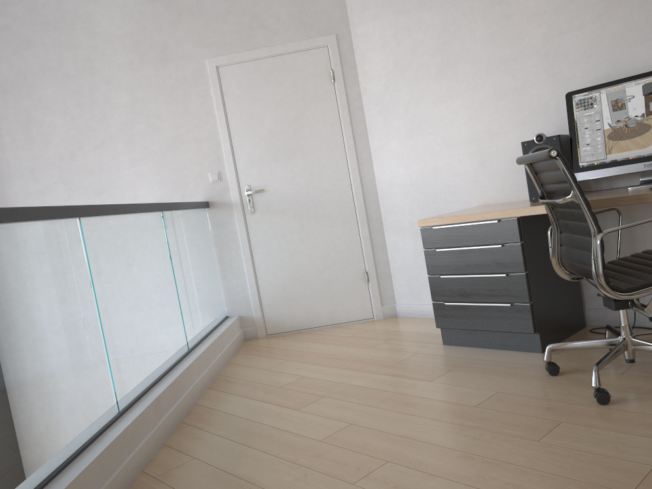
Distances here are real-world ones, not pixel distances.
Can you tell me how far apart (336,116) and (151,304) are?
80.6 inches

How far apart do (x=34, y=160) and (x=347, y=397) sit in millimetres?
3173

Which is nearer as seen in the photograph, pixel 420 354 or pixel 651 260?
pixel 651 260

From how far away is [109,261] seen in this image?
8.56 feet

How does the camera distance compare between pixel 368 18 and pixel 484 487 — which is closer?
pixel 484 487

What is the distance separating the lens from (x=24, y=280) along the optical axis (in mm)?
1950

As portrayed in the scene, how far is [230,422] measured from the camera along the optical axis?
273 cm

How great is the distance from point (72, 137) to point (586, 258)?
374 cm

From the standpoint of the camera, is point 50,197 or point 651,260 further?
point 50,197

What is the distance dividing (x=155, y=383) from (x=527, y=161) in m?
2.03

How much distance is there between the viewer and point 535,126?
3.32 m

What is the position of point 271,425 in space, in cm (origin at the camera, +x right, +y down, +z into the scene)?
(-24, 81, 259)

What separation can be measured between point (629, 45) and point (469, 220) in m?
1.16

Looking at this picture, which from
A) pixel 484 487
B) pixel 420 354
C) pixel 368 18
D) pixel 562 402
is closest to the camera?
pixel 484 487

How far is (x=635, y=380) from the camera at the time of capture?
2380 mm

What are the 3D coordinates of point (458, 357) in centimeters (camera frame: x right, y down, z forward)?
(71, 60, 311)

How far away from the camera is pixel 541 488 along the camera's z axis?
1711 mm

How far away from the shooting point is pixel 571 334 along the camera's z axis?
10.3 ft

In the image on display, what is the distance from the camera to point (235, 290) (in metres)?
4.44

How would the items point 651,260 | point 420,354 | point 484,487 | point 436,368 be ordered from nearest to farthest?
point 484,487 < point 651,260 < point 436,368 < point 420,354

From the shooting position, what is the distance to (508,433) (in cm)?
211

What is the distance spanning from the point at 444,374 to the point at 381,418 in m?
0.55

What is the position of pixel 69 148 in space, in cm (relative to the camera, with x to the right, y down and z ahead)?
(-195, -73, 443)
